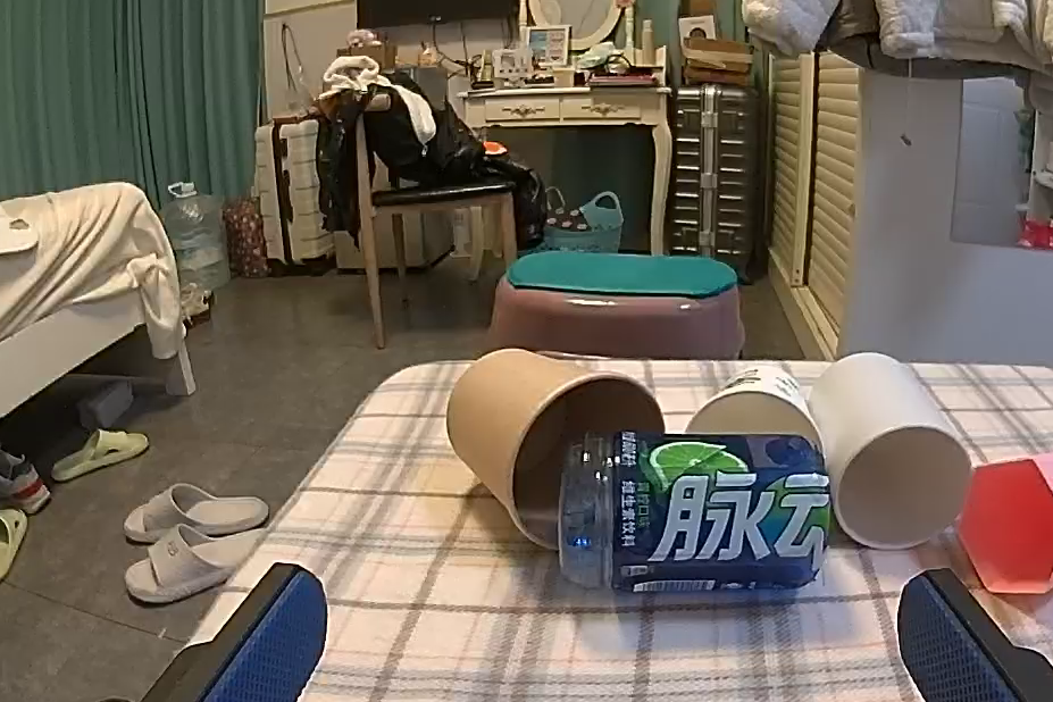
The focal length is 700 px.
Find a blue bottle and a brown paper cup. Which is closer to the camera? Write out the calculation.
Blue bottle: pixel (658, 510), depth ≈ 27.1 cm
Brown paper cup: pixel (519, 408), depth ≈ 31.0 cm
Comparison: 27.1 < 31.0
Closer to the camera: blue bottle
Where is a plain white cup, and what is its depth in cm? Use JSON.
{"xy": [897, 465], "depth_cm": 30.6}
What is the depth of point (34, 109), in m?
2.235
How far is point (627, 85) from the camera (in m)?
2.289
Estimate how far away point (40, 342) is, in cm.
110.2
